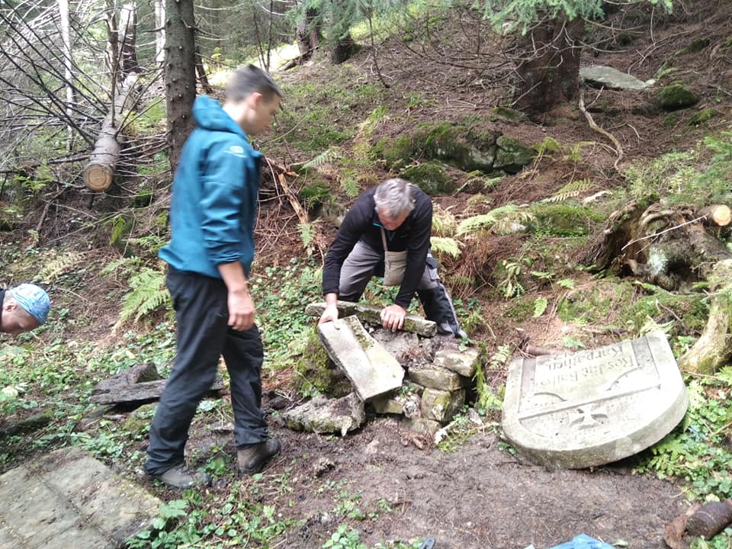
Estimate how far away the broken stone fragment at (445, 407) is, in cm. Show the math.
Edges: (420, 403), (464, 403)
Actual size ≈ 31.1 cm
Size in pixels = 464 - 420 = 44 px
Focal length ≈ 510 px
Distance = focal length × actual size / size in pixels = 510 × 31.1 / 44 = 360.5 cm
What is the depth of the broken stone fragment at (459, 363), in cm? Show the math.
Edges: (433, 362), (479, 362)
Actual size ≈ 34.5 cm
Size in pixels = 479 - 433 = 46 px
Distance = focal length × actual size / size in pixels = 510 × 34.5 / 46 = 382.5 cm
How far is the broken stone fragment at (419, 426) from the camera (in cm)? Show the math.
Edges: (402, 420), (439, 429)
Actual size ≈ 26.4 cm
Size in pixels = √((439 - 402)² + (429 - 420)²) = 38 px
Distance = focal length × actual size / size in pixels = 510 × 26.4 / 38 = 354.3 cm
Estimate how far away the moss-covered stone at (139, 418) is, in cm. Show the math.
Edges: (152, 403), (135, 438)
Actual size ≈ 28.5 cm
Size in pixels = √((152 - 135)² + (438 - 403)²) = 39 px
Distance = focal length × actual size / size in pixels = 510 × 28.5 / 39 = 372.7 cm
